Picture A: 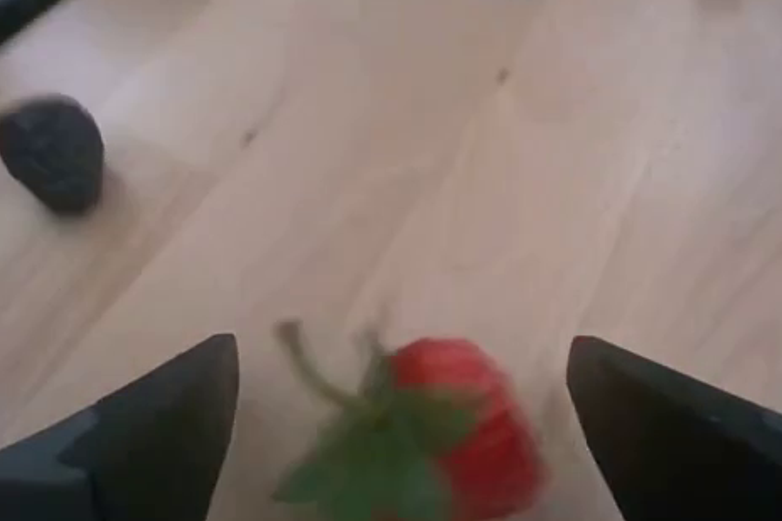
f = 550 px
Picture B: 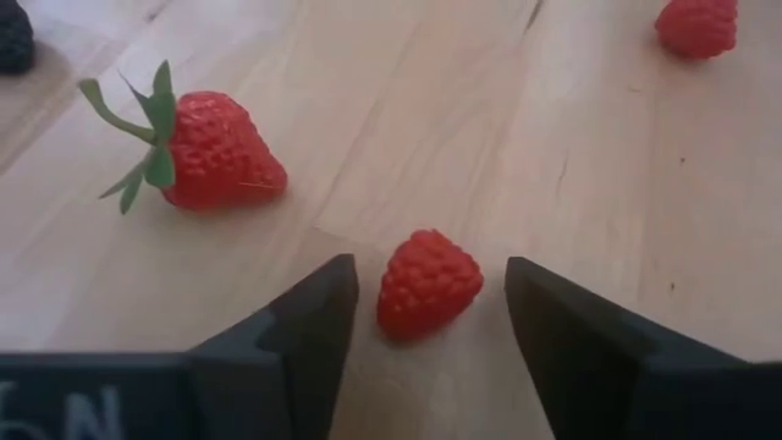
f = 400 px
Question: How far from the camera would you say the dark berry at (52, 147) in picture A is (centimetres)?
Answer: 12.4 cm.

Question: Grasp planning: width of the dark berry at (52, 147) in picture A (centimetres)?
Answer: 2.2 cm.

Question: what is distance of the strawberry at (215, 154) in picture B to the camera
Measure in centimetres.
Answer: 10.4 cm.

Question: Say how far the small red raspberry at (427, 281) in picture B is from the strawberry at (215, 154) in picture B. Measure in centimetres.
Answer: 6.4 cm.

